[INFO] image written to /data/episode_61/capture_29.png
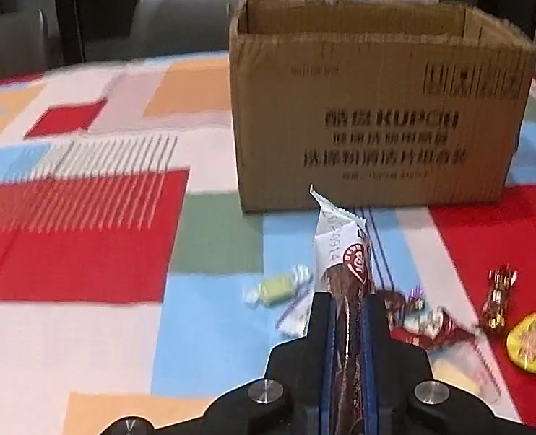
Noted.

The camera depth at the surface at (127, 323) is 29 cm.
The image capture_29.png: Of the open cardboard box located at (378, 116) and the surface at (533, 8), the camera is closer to the open cardboard box located at (378, 116).
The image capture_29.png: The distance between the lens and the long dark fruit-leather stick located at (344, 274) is 13 cm.
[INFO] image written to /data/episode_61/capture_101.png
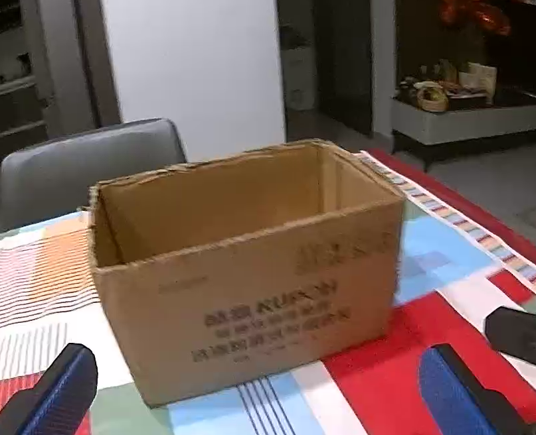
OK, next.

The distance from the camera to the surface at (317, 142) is 41 cm.
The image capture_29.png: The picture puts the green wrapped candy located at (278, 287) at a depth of 30 cm.
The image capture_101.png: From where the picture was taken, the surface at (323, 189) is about 43 cm away.
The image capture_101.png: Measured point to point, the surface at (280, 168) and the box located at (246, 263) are 16 cm apart.
